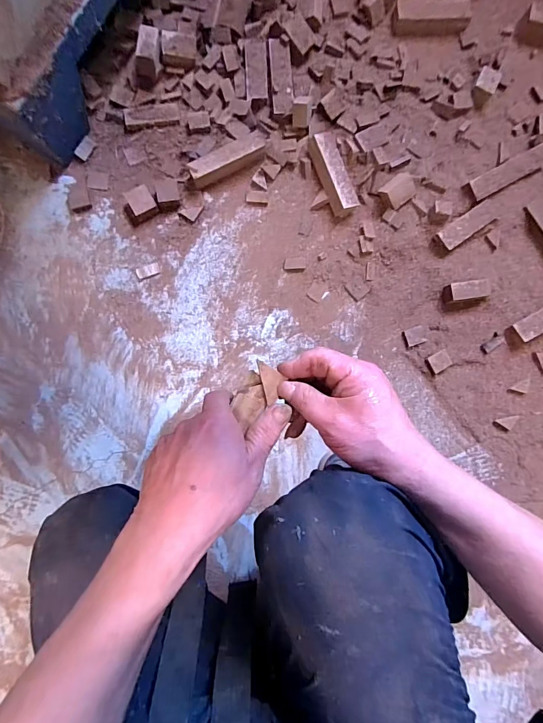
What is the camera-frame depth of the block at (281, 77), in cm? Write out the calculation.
Edge pixels: (278, 39), (284, 117)
Real span across the view ≈ 13.4 cm
Apparent span = sqrt((284 - 278)^2 + (117 - 39)^2) = 78 px
Focal length ≈ 380 px
Depth = focal length * real span / apparent span = 380 * 13.4 / 78 = 65.3 cm
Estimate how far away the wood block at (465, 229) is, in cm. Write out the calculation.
Edge pixels: (439, 245), (493, 207)
Real span across the view ≈ 11.6 cm
Apparent span = sqrt((493 - 439)^2 + (245 - 207)^2) = 66 px
Depth = focal length * real span / apparent span = 380 * 11.6 / 66 = 66.8 cm
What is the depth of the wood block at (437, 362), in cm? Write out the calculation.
Edge pixels: (428, 368), (449, 356)
Real span across the view ≈ 4.3 cm
Apparent span = sqrt((449 - 428)^2 + (368 - 356)^2) = 24 px
Depth = focal length * real span / apparent span = 380 * 4.3 / 24 = 68.1 cm
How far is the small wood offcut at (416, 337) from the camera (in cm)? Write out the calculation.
Edge pixels: (404, 340), (426, 333)
Real span across the view ≈ 4.1 cm
Apparent span = sqrt((426 - 404)^2 + (340 - 333)^2) = 23 px
Depth = focal length * real span / apparent span = 380 * 4.1 / 23 = 67.7 cm
